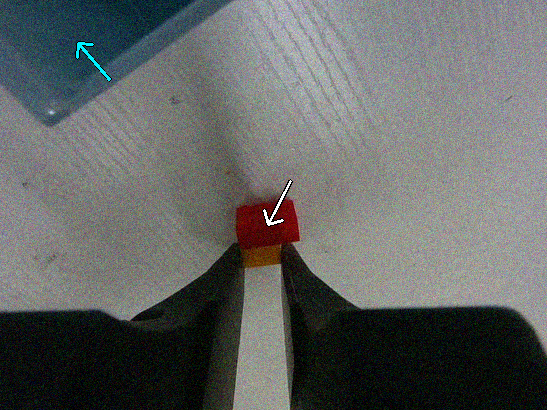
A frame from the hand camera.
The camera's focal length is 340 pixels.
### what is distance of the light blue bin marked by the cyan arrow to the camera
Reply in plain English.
The camera is 10cm from the light blue bin marked by the cyan arrow.

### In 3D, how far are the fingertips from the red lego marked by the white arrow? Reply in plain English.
About 2cm from the red lego marked by the white arrow.

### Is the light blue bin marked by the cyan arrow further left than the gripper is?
yes

